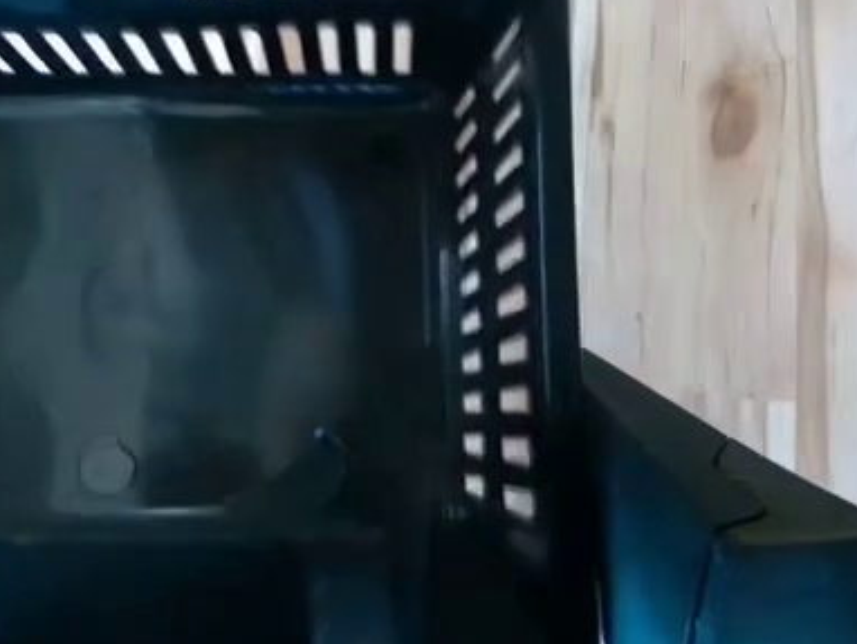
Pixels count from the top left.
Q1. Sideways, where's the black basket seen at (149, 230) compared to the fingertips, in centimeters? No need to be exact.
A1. left by 9cm

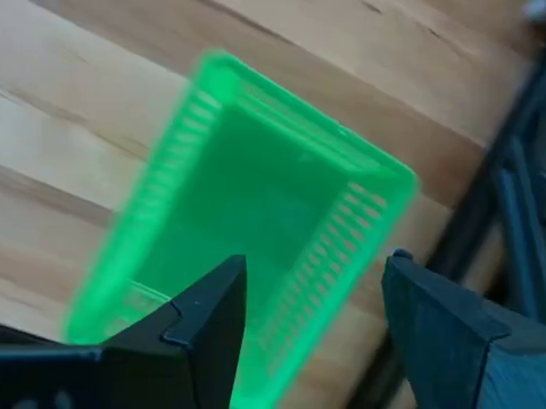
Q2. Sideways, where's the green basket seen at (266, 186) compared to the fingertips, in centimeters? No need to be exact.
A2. left by 2cm

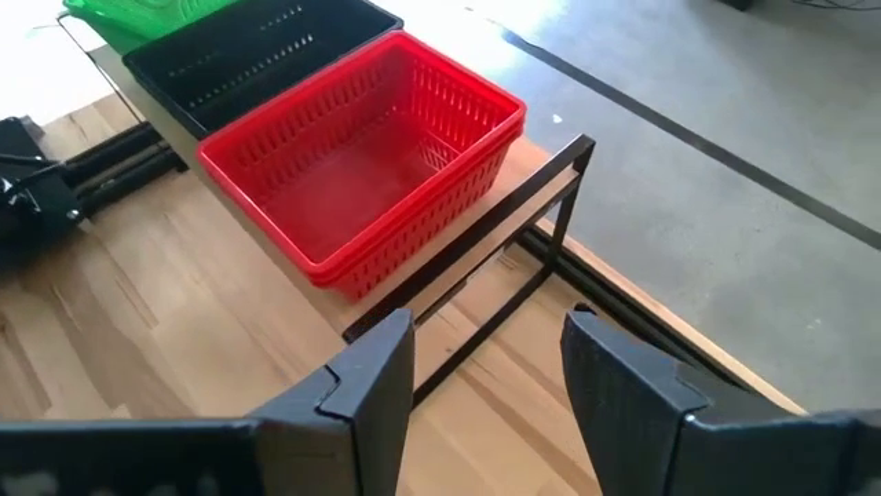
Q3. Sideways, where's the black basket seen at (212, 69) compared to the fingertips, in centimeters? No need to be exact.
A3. left by 19cm

